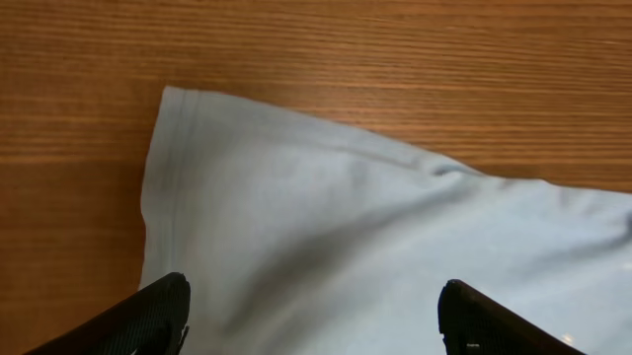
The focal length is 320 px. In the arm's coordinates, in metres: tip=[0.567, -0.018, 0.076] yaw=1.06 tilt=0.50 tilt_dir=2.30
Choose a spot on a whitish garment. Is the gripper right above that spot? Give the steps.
Whitish garment: pixel (319, 222)
Spot straight below the gripper: (289, 242)
Gap right in the image ≈ 0.016 m
Gap up in the image ≈ 0.010 m
Image right, in the arm's axes = (cos(yaw), sin(yaw)) = (cos(1.06), sin(1.06)) = (0.489, 0.872)
Image up, in the arm's axes = (-sin(yaw), cos(yaw)) = (-0.872, 0.489)
Move = gap right × image right + gap up × image up = 0.016 × (0.489, 0.872) + 0.010 × (-0.872, 0.489) = (-0.001, 0.019) m
New position = tip + move = (0.567, -0.018) + (-0.001, 0.019) = (0.566, 0.001) m
Length of the move = √((-0.001)² + 0.019²) = 0.019 m
Lined up (within 0.02 m)? 0.019 < 0.02, so yes
